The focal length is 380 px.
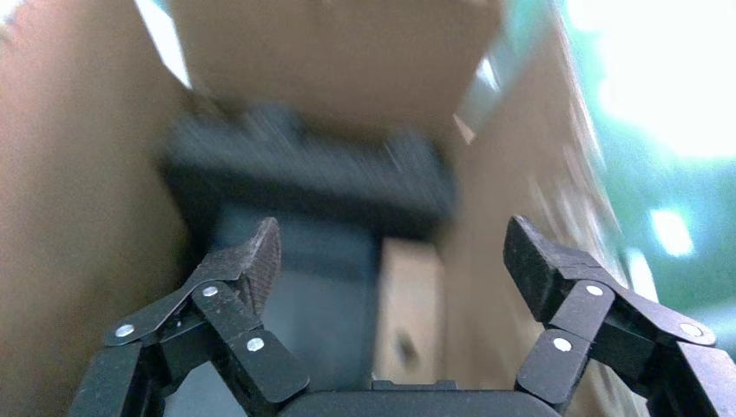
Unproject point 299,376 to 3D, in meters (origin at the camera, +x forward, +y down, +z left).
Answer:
(0.073, 0.032, 0.014)

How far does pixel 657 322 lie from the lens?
0.091m

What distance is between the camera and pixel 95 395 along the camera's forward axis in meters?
0.071

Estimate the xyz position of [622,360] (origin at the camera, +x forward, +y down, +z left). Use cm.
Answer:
(9.7, 3.8, -6.5)

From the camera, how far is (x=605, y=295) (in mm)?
99

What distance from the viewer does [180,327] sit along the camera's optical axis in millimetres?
93

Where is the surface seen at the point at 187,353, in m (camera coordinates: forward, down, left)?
(0.094, 0.035, 0.046)

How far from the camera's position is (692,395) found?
0.077 meters

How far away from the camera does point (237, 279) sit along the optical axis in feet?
0.350

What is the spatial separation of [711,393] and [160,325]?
0.388ft

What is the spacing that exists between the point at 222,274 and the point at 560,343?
0.291 ft

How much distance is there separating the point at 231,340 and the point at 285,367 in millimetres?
15

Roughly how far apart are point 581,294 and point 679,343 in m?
0.022

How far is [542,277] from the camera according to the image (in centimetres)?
11.8

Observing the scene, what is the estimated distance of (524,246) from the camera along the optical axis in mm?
133

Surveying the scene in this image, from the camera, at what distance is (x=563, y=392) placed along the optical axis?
0.229 ft

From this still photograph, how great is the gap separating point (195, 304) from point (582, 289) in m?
0.102
